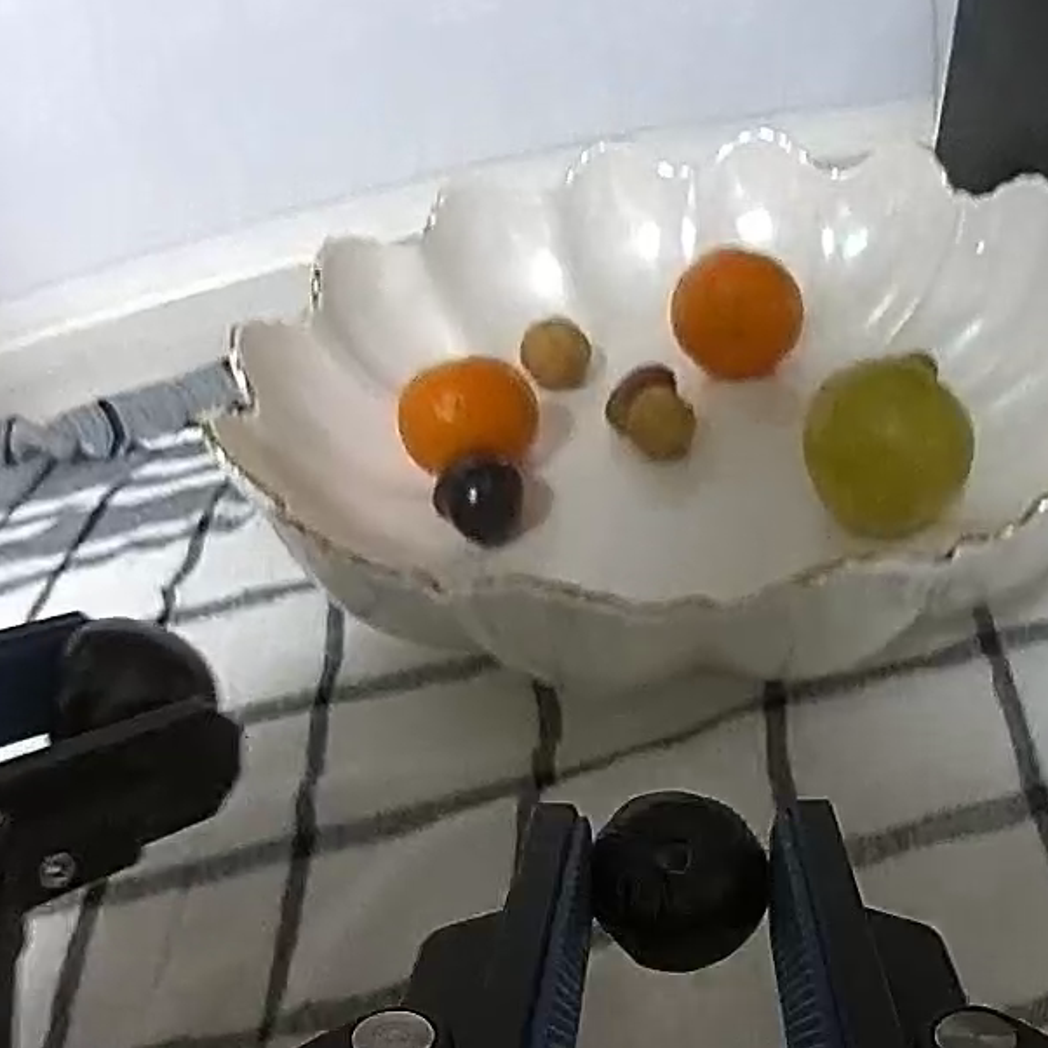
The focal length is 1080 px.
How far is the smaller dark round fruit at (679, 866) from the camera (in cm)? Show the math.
True size ≈ 2.2 cm
Endpoints: (679, 792), (679, 972)
Size in the image = 972 - 792 = 180 px
Distance from the camera = focal length · true size / size in the image = 1080 · 2.2 / 180 = 13.2 cm
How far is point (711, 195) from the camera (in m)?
0.419
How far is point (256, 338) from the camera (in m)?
0.326
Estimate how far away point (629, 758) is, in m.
0.261
